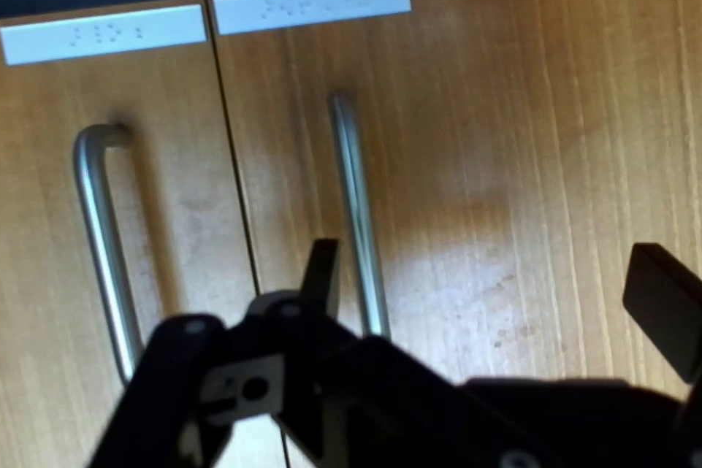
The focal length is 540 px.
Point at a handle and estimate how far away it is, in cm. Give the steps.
Location: (102, 136)
Edges: (100, 124), (114, 354)
Size in pixels = √((114 − 100)² + (354 − 124)²) = 230 px
Physical size ≈ 8.3 cm
Distance = focal length × physical size ÷ size in pixels = 540 × 8.3 ÷ 230 = 19.5 cm
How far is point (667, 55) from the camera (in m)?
0.224
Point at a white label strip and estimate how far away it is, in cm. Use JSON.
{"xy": [307, 5], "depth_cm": 21.1}
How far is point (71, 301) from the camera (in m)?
0.216
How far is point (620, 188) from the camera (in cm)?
22.6
